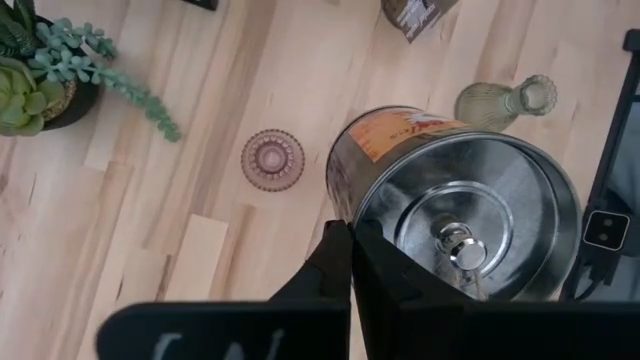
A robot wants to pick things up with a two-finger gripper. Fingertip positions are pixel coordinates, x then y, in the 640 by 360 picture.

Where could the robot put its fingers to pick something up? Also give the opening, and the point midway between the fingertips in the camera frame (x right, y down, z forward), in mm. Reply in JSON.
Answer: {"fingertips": [[242, 131], [296, 187]], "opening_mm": 86, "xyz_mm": [-59, -26, 360]}

